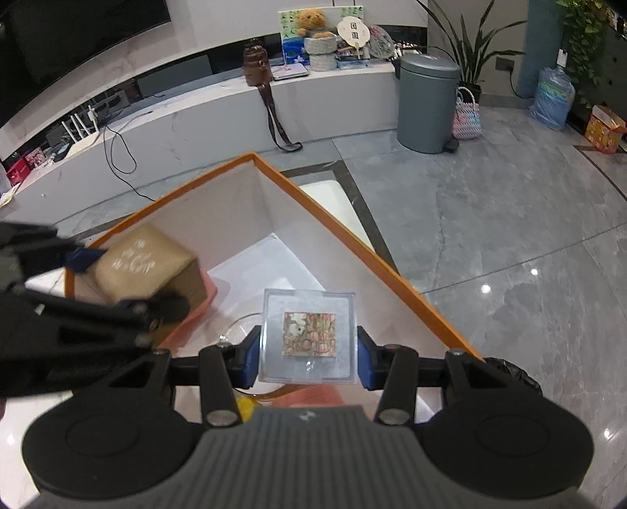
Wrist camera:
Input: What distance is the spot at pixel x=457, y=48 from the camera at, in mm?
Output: 1004 mm.
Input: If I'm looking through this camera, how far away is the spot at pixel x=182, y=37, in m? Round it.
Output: 0.90 m.
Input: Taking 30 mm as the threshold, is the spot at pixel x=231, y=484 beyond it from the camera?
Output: Yep.
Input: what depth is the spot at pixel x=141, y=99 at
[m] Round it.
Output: 1.12 m.
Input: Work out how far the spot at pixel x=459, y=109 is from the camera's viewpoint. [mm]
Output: 1058 mm.
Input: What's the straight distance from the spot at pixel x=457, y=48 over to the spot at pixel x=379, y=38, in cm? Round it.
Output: 40 cm.
